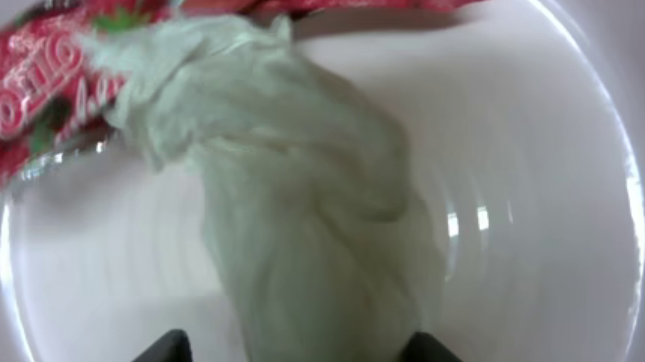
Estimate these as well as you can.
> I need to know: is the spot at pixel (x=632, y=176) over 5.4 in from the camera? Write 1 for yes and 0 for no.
0
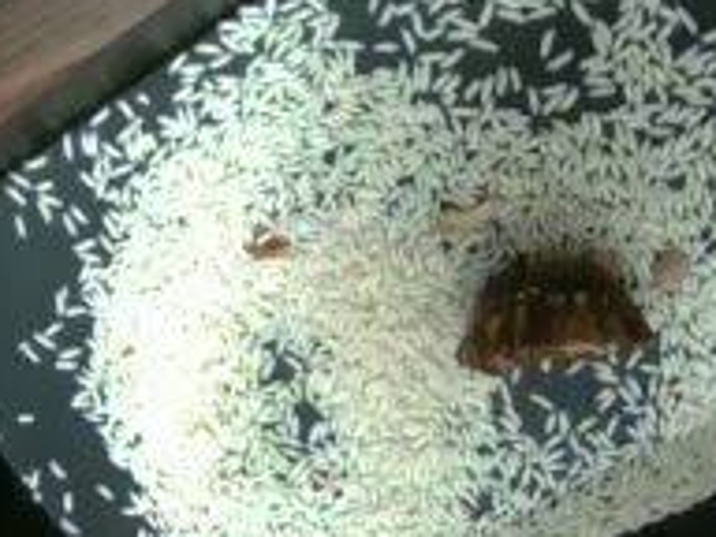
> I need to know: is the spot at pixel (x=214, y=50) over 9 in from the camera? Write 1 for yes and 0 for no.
1
